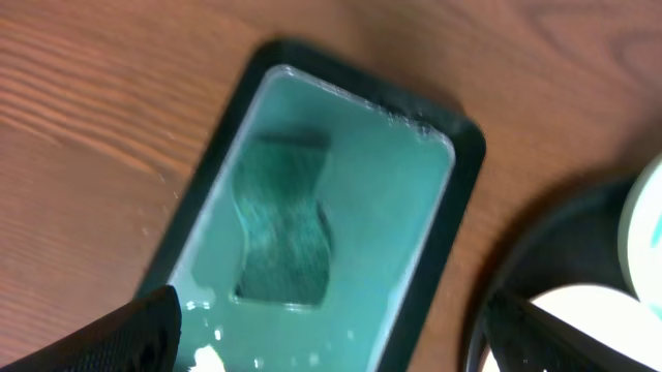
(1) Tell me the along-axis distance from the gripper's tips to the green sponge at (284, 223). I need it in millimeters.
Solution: 153
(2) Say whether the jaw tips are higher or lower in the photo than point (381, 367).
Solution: higher
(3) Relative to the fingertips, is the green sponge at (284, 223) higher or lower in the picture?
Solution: higher
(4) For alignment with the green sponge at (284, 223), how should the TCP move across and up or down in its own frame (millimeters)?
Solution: 38 to the left and 70 down
